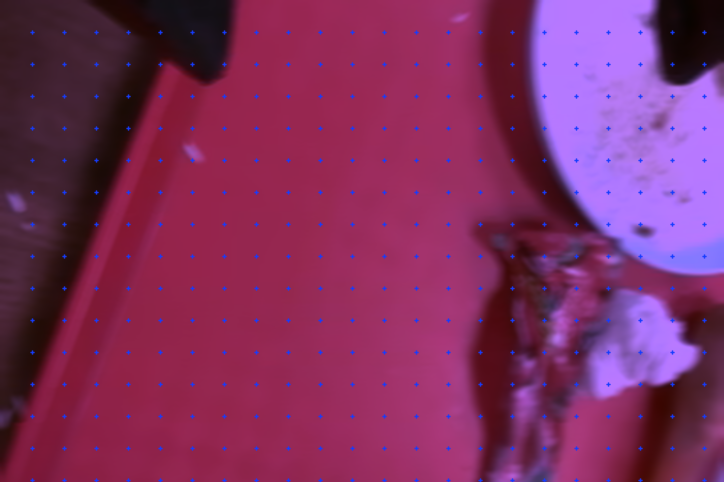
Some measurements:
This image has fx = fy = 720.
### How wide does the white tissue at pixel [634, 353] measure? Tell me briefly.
4.5 centimeters, roughly.

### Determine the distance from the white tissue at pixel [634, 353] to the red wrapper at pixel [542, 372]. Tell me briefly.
It's about 4.0 centimeters.

